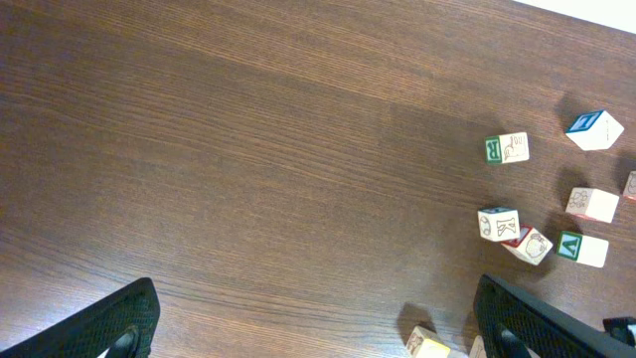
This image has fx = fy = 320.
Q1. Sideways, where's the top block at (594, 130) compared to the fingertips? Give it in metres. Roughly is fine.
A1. 0.30m right

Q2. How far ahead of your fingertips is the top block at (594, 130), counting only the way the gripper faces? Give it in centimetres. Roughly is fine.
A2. 26cm

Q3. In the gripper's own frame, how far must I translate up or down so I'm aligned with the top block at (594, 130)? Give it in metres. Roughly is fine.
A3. 0.03m down

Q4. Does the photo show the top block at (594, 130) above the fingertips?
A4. yes

